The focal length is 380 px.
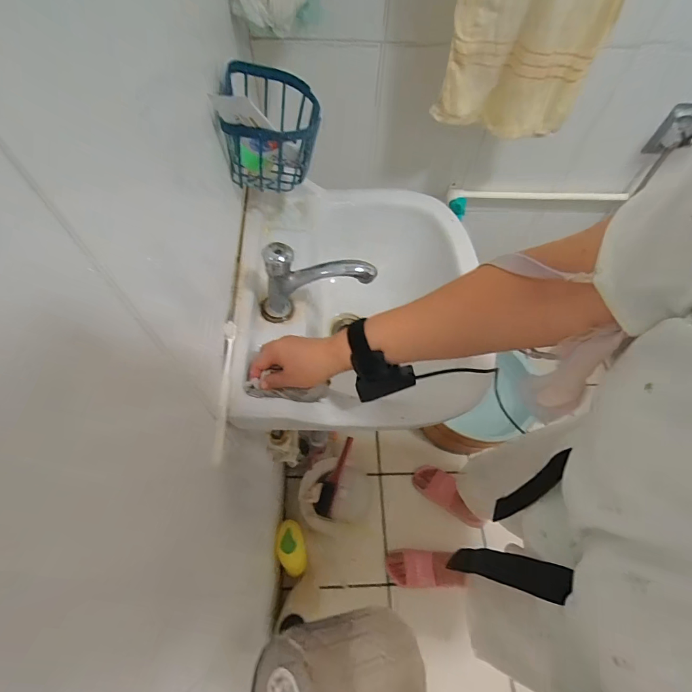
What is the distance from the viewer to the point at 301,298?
591 millimetres

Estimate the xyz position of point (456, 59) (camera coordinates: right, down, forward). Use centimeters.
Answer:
(18.6, -48.3, 64.4)

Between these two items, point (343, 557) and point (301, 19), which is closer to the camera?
point (301, 19)

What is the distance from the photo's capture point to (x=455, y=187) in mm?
1007

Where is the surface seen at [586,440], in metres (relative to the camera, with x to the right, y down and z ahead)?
(0.180, 0.071, 0.286)

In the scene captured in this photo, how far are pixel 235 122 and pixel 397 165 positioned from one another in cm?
63.5

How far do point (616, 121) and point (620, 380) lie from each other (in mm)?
952

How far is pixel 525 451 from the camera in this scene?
694 mm

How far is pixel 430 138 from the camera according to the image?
93.3 cm

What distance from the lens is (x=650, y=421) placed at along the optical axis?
9.01 inches

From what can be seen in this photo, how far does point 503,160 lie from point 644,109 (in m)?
0.301

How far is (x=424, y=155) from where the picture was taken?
3.194 feet

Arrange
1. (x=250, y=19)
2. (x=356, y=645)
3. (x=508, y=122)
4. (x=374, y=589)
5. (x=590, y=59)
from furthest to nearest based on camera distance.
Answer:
(x=374, y=589) > (x=508, y=122) > (x=590, y=59) > (x=250, y=19) > (x=356, y=645)

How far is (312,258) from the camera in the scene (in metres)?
0.698

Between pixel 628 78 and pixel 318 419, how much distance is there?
3.210 feet

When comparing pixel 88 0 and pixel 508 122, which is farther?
pixel 508 122

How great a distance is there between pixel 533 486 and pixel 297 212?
573 millimetres

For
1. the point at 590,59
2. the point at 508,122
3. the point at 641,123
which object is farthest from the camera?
the point at 641,123

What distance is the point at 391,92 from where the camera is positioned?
82.6 cm

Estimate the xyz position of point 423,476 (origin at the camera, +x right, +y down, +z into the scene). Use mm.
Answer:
(249, 417, 1222)

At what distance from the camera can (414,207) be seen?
719 millimetres

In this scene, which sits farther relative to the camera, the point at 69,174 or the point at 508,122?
the point at 508,122

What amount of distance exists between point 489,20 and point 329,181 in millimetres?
488
